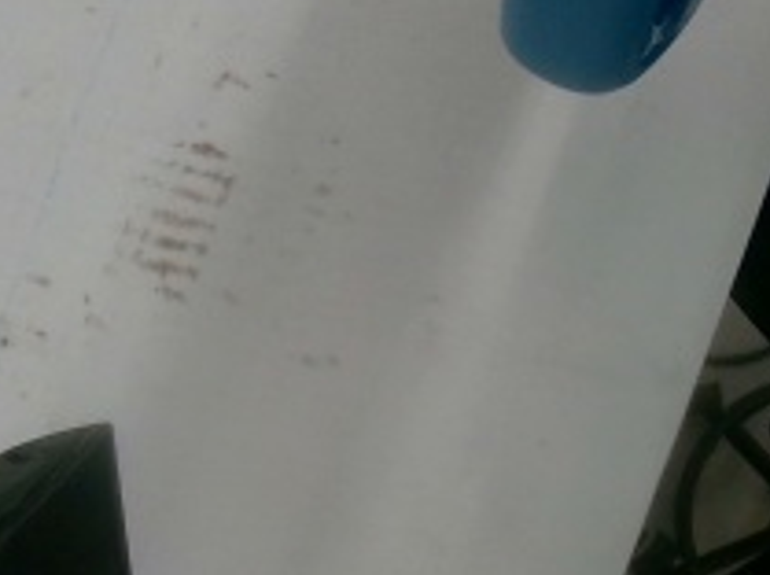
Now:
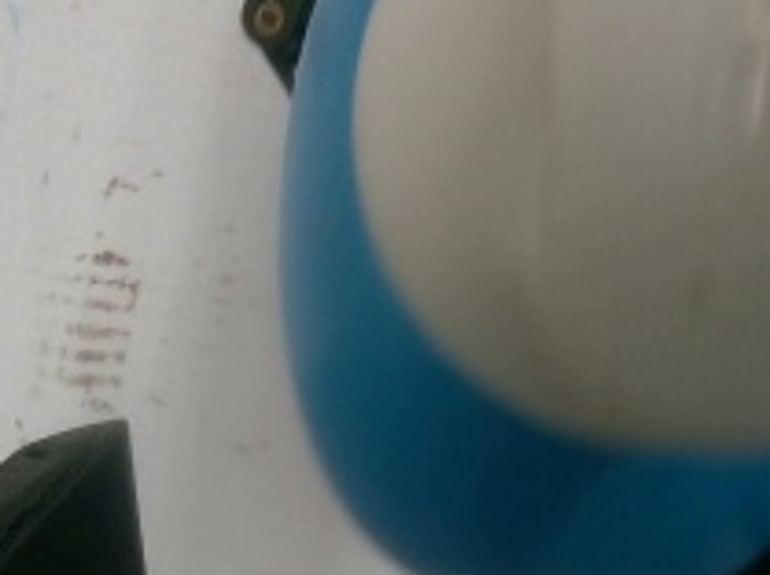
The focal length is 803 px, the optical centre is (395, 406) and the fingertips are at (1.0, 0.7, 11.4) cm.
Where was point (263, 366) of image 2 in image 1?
[344, 282]
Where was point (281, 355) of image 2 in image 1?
[365, 274]
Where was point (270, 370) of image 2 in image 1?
[356, 288]
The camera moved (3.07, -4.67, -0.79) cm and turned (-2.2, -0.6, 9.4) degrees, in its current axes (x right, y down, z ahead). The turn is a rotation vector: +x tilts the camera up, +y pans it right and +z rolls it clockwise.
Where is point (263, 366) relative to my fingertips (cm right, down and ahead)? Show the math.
In image 1: (344, 282)
Lens distortion: small
Without the rotation = (344, 282) rotated by (2.2, 0.6, -9.4) degrees = (330, 260)
Parallax in y = 260 − 366 = -106 px
Pixels from centre = 260 − 406 = -146 px
Depth = (focal length × move down − pixels from centre × move ahead) ÷ parallax = (803 × (-4.67) − (-146) × (-0.79)) ÷ (-106) = (-3750.01 − 115.34) ÷ (-106) = -3865.35 ÷ (-106) = 36.5 cm
Right of the camera = (x − centre x) × depth ÷ focal length = (263 − 395) × 36.5 ÷ 803 = -6.0 cm
Down from the camera = (y − centre y) × depth ÷ focal length = (366 − 406) × 36.5 ÷ 803 = -1.8 cm
Offset = (right, down, depth) − fingertips = (-6.0, -1.8, 36.5) − (1.0, 0.7, 11.4) = (-7.0, -2.5, 25.1) cm
Between the fingers? no
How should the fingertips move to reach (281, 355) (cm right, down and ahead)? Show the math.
In image 1: (365, 274)
Lens distortion: small
Without the rotation = (365, 274) rotated by (2.2, 0.6, -9.4) degrees = (349, 248)
Parallax in y = 248 − 355 = -107 px
Pixels from centre = 248 − 406 = -158 px
Depth = (focal length × move down − pixels from centre × move ahead) ÷ parallax = (803 × (-4.67) − (-158) × (-0.79)) ÷ (-107) = (-3750.01 − 124.82) ÷ (-107) = -3874.83 ÷ (-107) = 36.2 cm
Right of the camera = (x − centre x) × depth ÷ focal length = (281 − 395) × 36.2 ÷ 803 = -5.1 cm
Down from the camera = (y − centre y) × depth ÷ focal length = (355 − 406) × 36.2 ÷ 803 = -2.3 cm
Offset = (right, down, depth) − fingertips = (-5.1, -2.3, 36.2) − (1.0, 0.7, 11.4) = (-6.1, -3.0, 24.8) cm
Between the fingers? no
